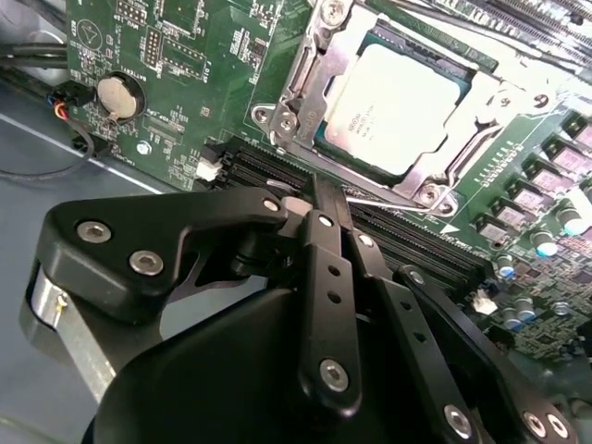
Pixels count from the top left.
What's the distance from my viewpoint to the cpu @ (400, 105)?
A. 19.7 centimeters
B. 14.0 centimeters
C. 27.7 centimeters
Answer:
B
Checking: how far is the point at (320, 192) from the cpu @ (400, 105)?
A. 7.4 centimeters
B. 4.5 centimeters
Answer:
B
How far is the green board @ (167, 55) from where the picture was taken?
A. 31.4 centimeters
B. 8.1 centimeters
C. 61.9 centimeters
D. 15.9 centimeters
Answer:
D
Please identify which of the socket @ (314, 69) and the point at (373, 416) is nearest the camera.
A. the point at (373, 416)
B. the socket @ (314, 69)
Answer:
A
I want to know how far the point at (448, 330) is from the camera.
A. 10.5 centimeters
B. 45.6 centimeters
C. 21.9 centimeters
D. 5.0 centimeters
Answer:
A
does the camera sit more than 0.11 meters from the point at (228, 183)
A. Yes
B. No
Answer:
A
